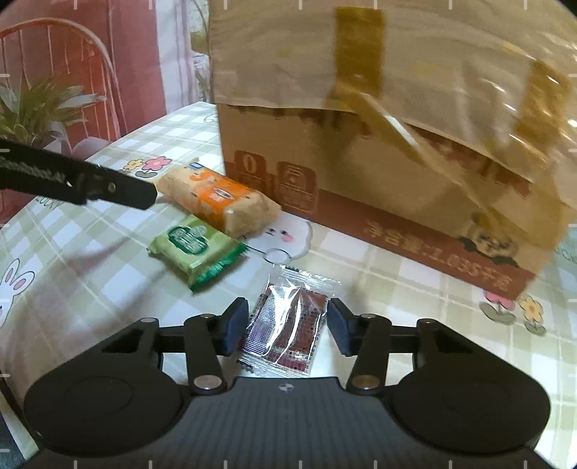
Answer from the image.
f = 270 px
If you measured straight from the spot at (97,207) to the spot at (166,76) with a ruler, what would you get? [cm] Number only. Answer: 37.9
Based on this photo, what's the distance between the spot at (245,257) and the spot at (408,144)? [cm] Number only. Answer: 13.6
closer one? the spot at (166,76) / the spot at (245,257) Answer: spot at (245,257)
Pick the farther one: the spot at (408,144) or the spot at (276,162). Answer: spot at (276,162)
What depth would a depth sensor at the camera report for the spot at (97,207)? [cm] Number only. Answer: 24.9
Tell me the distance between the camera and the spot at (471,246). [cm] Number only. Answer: 15.3
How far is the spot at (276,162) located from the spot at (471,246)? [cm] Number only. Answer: 15.5
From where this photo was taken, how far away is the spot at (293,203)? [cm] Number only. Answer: 21.9
